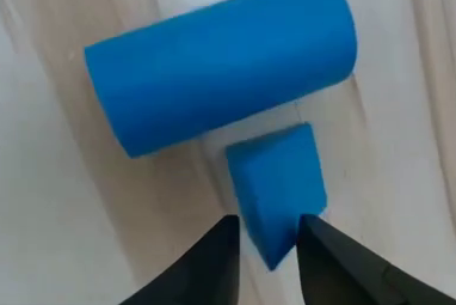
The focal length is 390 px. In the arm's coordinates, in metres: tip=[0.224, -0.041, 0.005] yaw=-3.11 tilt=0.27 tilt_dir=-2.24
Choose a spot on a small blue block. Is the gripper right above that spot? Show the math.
Small blue block: pixel (277, 191)
Spot straight below the gripper: (270, 233)
Error right in the picture ≈ 0.002 m
Error up in the picture ≈ 0.012 m
Picture right, in the arm's axes = (cos(yaw), sin(yaw)) = (cos(-3.11), sin(-3.11)) = (-1.000, -0.032)
Picture up, in the arm's axes = (-sin(yaw), cos(yaw)) = (0.032, -1.000)
Move = error right * picture right + error up * picture up = 0.002 * (-1.000, -0.032) + 0.012 * (0.032, -1.000) = (-0.002, -0.012) m
Target = tip + move = (0.224, -0.041) + (-0.002, -0.012) = (0.222, -0.053) m
Distance to move = sqrt((-0.002)^2 + (-0.012)^2) = 0.012 m
Lined up (within 0.02 m)? 0.012 < 0.02, so yes
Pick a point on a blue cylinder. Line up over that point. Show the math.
Blue cylinder: pixel (221, 65)
Spot straight below the gripper: (270, 233)
Error right in the picture ≈ -0.016 m
Error up in the picture ≈ 0.045 m
Picture right, in the arm's axes = (cos(yaw), sin(yaw)) = (cos(-3.11), sin(-3.11)) = (-1.000, -0.032)
Picture up, in the arm's axes = (-sin(yaw), cos(yaw)) = (0.032, -1.000)
Move = error right * picture right + error up * picture up = -0.016 * (-1.000, -0.032) + 0.045 * (0.032, -1.000) = (0.017, -0.044) m
Target = tip + move = (0.224, -0.041) + (0.017, -0.044) = (0.241, -0.085) m
Distance to move = sqrt(0.017^2 + (-0.044)^2) = 0.047 m
Lined up to begin with (within 0.02 m)? 0.047 >= 0.02, so no
